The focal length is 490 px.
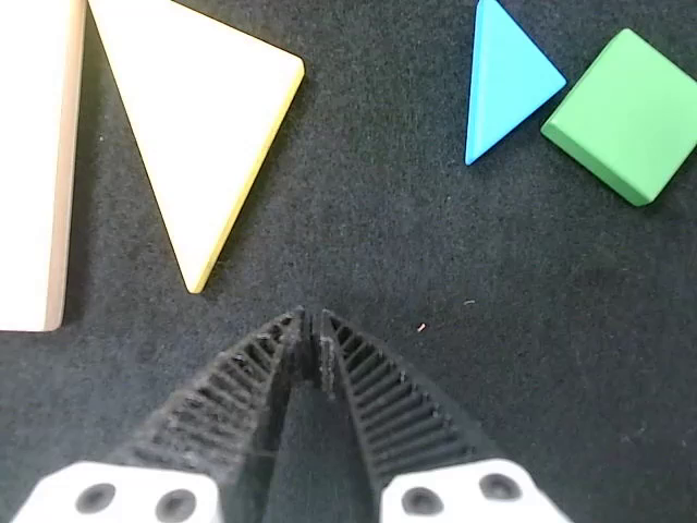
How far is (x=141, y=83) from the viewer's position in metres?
0.137

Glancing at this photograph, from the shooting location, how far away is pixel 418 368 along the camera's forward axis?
5.39 inches

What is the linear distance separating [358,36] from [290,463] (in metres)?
0.125

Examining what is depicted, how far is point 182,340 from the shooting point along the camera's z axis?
141 millimetres

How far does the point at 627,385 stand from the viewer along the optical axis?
5.64 inches

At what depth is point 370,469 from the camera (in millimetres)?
82

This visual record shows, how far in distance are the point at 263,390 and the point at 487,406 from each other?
0.070 meters

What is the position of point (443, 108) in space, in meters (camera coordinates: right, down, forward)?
(0.029, -0.042, 0.143)

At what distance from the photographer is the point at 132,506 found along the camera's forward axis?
0.072 meters

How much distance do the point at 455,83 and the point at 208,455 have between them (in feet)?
0.382

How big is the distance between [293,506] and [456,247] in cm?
8.8

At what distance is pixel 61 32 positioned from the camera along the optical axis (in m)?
0.138

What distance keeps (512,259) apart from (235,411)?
0.089m

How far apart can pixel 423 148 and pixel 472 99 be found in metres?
0.019

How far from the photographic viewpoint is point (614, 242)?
0.469ft

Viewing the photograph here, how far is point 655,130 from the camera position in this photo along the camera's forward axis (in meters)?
0.135

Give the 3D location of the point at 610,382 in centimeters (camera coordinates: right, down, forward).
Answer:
(7.7, 3.7, 14.3)

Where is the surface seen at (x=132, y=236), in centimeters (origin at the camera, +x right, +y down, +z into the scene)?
(-6.0, -0.5, 14.1)
